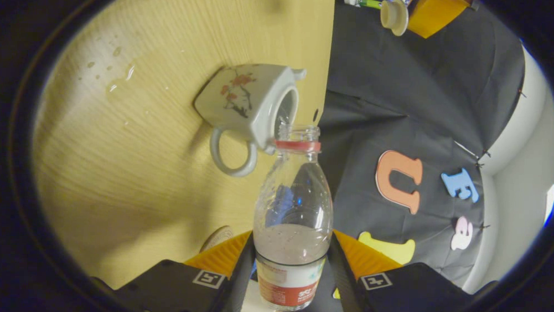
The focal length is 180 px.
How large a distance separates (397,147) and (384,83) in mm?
392

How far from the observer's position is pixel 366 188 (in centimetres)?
68.6

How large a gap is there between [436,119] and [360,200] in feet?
2.107

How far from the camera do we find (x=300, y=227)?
0.106 meters

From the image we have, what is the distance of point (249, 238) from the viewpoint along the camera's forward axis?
0.129 meters

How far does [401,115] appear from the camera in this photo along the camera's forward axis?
2.381ft

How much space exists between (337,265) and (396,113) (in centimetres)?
91.7

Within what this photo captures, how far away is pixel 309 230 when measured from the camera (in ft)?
0.345

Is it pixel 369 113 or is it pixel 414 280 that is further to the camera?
pixel 369 113

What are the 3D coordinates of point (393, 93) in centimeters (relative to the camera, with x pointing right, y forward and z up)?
(58.9, 75.1, 37.9)

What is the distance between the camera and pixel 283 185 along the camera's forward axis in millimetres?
112

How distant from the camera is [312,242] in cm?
10.4

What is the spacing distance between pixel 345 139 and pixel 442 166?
1.694 ft

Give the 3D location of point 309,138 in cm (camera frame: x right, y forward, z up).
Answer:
(2.0, 11.4, 1.3)

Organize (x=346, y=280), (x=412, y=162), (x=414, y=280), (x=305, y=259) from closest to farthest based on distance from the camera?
1. (x=414, y=280)
2. (x=346, y=280)
3. (x=305, y=259)
4. (x=412, y=162)

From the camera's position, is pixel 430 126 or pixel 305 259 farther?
pixel 430 126

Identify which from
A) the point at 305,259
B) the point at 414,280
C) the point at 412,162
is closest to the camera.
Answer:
the point at 414,280

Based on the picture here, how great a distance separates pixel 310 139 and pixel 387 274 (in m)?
0.101

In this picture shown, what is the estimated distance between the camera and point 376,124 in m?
0.737

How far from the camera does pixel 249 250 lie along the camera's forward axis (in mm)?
113

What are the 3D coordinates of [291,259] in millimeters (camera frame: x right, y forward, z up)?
(9, 101, -76)

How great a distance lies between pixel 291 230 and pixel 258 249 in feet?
0.101

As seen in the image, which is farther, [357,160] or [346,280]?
[357,160]
